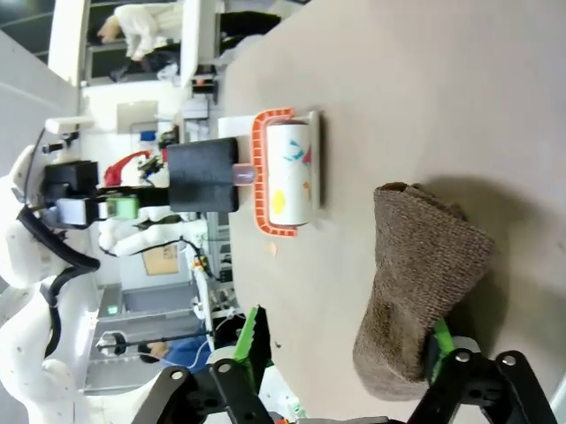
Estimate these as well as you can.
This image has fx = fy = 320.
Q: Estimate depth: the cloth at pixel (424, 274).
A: Approximately 13.2 cm
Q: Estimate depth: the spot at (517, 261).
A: Approximately 13.9 cm
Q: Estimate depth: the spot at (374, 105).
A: Approximately 24.1 cm
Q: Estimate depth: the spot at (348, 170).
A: Approximately 29.1 cm
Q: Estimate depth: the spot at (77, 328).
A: Approximately 384.7 cm
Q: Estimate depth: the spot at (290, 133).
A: Approximately 29.5 cm
